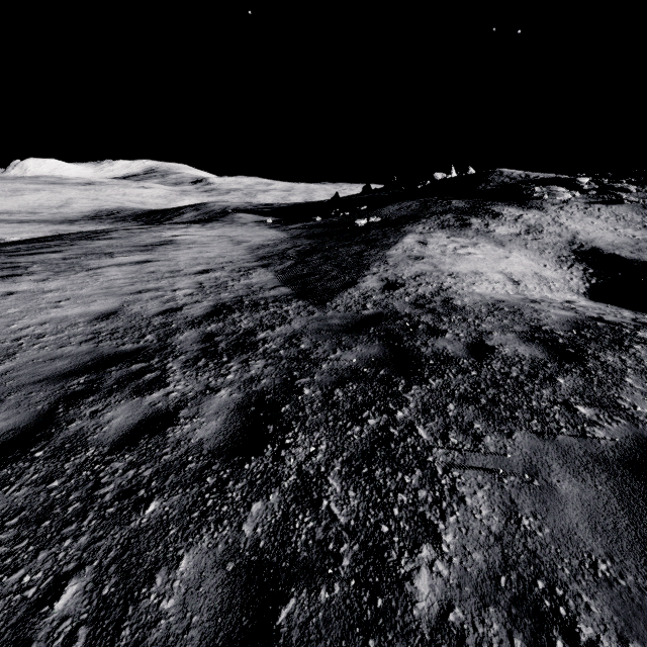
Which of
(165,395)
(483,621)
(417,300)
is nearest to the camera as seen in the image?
(483,621)

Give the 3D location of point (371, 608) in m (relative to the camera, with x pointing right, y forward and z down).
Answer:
(0.24, 1.62, 1.42)

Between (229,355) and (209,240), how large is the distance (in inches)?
568

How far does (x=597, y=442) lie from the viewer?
2664mm

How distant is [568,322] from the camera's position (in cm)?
543

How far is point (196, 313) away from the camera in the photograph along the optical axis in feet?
21.4

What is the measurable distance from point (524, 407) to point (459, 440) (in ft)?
3.00

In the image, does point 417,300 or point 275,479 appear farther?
point 417,300

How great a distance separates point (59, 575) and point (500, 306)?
7.03m

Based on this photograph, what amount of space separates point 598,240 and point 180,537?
66.8 ft

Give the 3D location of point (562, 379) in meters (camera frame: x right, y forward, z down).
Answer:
(2.69, 3.65, 0.63)

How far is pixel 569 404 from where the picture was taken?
125 inches

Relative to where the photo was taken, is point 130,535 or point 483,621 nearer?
point 483,621

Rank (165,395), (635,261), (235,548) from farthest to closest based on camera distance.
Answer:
1. (635,261)
2. (165,395)
3. (235,548)

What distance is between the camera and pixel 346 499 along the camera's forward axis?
7.32 feet

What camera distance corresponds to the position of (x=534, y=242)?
15.0 meters

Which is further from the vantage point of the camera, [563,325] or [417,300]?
[417,300]

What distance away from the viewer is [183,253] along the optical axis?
13305 mm

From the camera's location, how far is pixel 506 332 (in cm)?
510

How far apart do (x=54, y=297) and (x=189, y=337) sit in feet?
14.8

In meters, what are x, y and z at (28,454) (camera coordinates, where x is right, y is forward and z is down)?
(-2.54, 2.79, 1.13)

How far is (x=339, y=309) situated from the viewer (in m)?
6.56

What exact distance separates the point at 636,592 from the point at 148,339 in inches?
230
